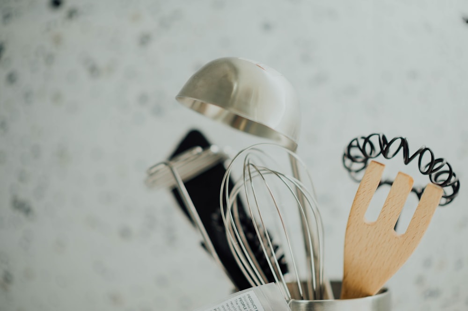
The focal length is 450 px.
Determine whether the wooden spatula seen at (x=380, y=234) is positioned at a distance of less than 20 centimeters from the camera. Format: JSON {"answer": false}
